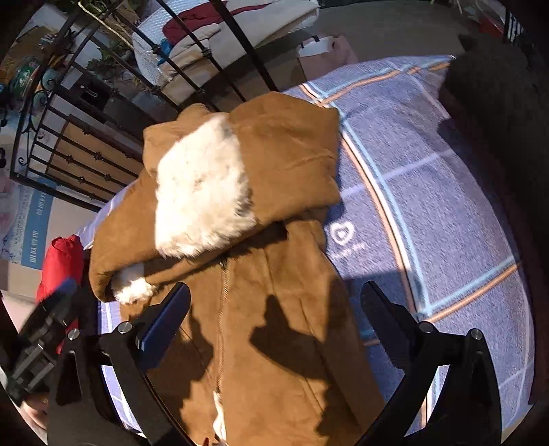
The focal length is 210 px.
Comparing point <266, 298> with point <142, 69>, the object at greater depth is point <142, 69>.
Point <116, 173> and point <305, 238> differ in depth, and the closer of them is point <305, 238>.
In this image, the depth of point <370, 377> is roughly 141 millimetres.
